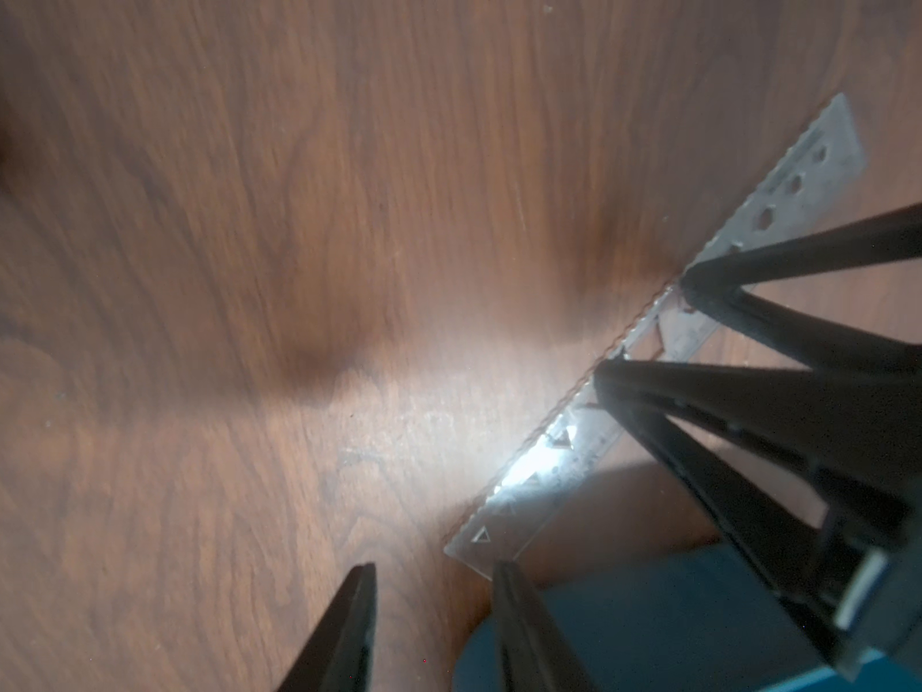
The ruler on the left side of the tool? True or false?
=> False
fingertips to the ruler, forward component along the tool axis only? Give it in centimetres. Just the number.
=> 9.8
